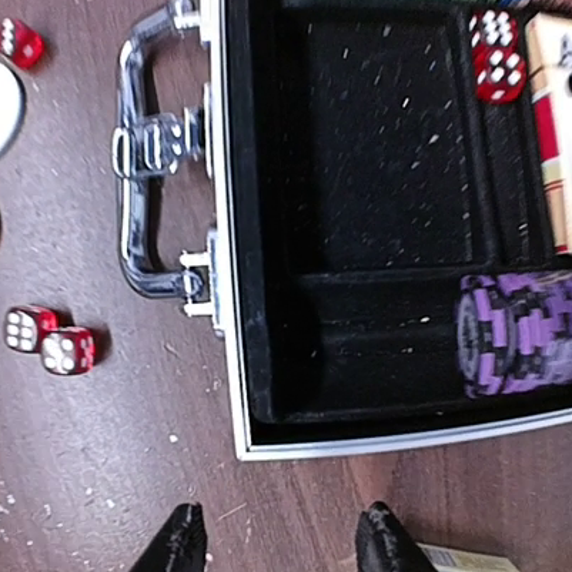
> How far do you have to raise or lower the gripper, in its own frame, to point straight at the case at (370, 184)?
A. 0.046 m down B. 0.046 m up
B
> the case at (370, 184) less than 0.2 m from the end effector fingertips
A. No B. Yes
B
